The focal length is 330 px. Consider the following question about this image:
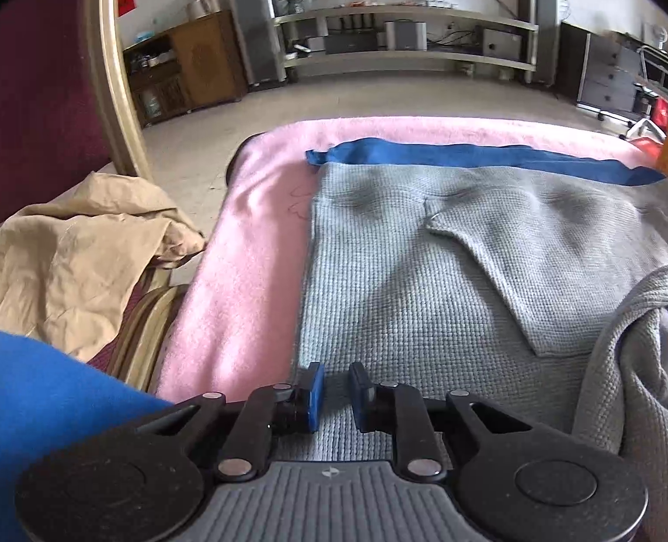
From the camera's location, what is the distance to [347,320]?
0.178 m

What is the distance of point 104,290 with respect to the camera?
0.145 m

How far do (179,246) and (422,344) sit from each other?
175 millimetres

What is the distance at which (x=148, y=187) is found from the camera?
21.9 cm

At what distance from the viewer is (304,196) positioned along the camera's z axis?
0.275 meters

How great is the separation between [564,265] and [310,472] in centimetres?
22.0

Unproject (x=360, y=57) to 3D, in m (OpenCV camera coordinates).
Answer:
(0.163, -1.340, 1.681)

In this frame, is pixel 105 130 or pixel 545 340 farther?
pixel 105 130

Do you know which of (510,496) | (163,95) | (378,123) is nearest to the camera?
(510,496)

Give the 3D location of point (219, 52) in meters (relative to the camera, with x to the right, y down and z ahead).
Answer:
(-0.675, -1.330, 1.517)

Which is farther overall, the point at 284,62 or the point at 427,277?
the point at 284,62

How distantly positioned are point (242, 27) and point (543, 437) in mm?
2230

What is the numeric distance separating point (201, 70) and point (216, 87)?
0.511ft

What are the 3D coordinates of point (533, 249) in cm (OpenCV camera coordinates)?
(14.1, -1.7, 19.6)

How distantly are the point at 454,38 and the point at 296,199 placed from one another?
2.207 metres

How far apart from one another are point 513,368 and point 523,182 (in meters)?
0.178

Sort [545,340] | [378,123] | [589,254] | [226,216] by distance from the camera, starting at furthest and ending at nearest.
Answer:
[378,123], [226,216], [589,254], [545,340]

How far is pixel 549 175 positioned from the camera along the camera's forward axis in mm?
247

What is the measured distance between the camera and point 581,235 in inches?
7.92

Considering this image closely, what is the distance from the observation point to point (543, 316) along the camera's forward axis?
16.3cm

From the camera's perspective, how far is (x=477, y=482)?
0.048 meters

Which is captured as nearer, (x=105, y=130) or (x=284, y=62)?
(x=105, y=130)

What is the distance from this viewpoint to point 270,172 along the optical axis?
311mm
